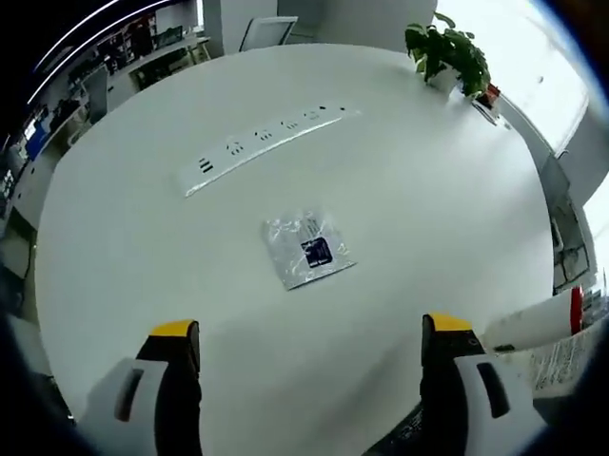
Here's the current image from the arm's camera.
Is pixel (191, 161) nearer than 30 cm to the camera or not? Answer in JSON.
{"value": true}

For this image, determine the depth of pixel (256, 161). Answer in cm. Round it. Answer in JSON.
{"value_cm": 22}

How far away from the viewer does pixel (197, 150) sit, in cm? Round it. Answer in JSON.
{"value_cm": 22}

how far away is pixel (169, 176) from the camera in this shot
Answer in cm. Round it. Answer in JSON.
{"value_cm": 20}

